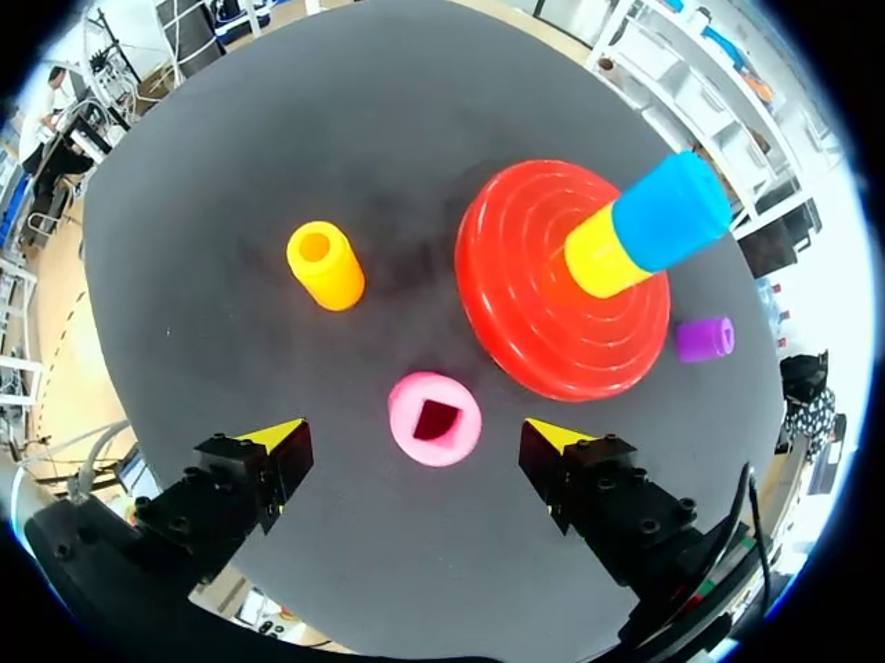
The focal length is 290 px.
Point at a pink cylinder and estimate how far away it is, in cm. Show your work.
Position in the image: (436, 416)
Edge pixels: (390, 419), (480, 419)
Span in pixels = 480 − 390 = 90 px
True span ≈ 3.4 cm
Distance from the camera = focal length × true span / span in pixels = 290 × 3.4 / 90 = 11.0 cm
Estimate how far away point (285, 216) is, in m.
0.171
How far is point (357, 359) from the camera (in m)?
0.159
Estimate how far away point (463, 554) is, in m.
0.142
